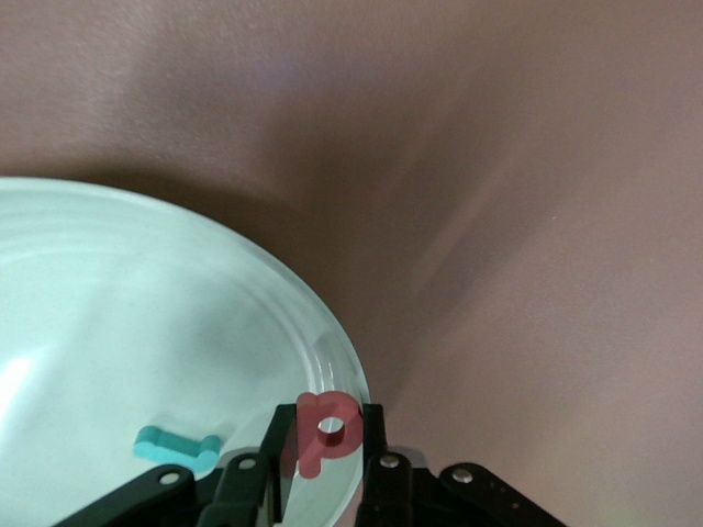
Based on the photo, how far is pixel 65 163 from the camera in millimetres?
132

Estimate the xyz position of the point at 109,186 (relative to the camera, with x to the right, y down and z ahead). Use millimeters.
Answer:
(-79, -27, 136)

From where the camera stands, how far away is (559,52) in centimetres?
14.8

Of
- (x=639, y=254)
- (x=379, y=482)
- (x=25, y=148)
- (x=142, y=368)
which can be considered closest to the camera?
(x=379, y=482)

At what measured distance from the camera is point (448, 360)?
19.0 centimetres

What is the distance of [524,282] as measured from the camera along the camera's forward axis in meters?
0.182

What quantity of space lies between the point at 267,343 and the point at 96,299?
0.200 ft

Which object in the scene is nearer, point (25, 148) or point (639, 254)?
point (25, 148)

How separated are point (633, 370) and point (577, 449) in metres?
0.054

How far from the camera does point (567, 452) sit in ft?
0.755

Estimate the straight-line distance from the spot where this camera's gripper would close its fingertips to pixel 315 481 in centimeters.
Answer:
3.2

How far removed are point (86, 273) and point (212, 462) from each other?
0.091 metres

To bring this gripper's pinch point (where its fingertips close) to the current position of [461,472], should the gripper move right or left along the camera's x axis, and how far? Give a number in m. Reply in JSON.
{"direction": "right", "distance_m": 0.038}

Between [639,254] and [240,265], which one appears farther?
[639,254]

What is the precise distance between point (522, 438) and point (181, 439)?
165 mm

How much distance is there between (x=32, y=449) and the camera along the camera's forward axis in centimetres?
16.2

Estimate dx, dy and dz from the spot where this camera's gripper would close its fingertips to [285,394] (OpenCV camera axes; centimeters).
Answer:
(-1.8, -1.1, 0.8)

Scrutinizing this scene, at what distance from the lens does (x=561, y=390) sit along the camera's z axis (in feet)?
0.693

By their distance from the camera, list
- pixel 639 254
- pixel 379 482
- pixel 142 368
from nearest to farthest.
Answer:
pixel 379 482
pixel 142 368
pixel 639 254

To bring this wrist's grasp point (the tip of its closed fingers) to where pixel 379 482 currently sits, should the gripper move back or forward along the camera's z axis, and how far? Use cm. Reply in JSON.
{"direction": "back", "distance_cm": 5.7}

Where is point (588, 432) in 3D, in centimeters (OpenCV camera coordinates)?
(12.5, 8.8, 22.7)

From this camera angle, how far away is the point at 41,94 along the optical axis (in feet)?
0.406

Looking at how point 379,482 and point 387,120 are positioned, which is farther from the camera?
point 387,120

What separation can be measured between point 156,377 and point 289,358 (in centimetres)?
5.1

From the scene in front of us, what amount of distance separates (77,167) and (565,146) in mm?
171

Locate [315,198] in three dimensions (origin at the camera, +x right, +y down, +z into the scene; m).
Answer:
(-0.014, -0.025, 0.151)

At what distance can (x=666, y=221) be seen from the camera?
18.4cm
